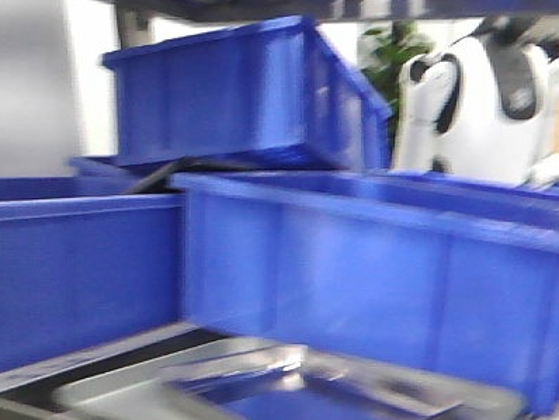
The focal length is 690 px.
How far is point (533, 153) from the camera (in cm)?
193.4
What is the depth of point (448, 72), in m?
1.660
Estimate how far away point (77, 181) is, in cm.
101.7
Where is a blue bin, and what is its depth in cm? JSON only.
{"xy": [260, 94], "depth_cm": 94.6}
